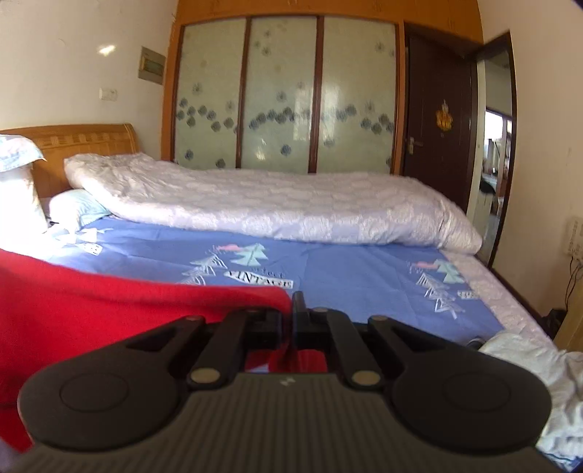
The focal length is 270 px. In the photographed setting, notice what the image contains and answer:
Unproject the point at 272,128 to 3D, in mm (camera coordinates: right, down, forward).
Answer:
(-122, -867, 2115)

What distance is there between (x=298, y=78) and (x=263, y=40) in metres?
0.484

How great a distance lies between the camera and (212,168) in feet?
7.476

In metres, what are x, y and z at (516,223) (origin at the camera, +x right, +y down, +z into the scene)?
(1.585, -0.081, 1.385)

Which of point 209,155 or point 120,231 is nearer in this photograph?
point 120,231

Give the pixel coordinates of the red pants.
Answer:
(109, 313)

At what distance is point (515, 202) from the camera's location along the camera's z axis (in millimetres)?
1422

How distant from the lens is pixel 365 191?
112.3 cm

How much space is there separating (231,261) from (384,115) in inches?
72.01

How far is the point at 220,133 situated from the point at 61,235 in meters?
1.693

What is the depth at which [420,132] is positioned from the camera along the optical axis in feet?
6.464

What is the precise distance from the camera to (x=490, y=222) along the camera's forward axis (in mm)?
2363

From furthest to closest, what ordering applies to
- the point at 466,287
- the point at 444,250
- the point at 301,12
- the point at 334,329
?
the point at 301,12 > the point at 444,250 > the point at 466,287 > the point at 334,329

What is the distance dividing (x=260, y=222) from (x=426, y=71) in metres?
2.080

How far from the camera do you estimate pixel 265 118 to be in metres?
2.098

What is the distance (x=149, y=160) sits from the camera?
5.530ft

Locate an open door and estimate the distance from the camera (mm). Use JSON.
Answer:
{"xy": [492, 145], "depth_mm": 2431}

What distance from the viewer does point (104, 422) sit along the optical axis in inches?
1.37

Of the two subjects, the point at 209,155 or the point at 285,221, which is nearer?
the point at 285,221
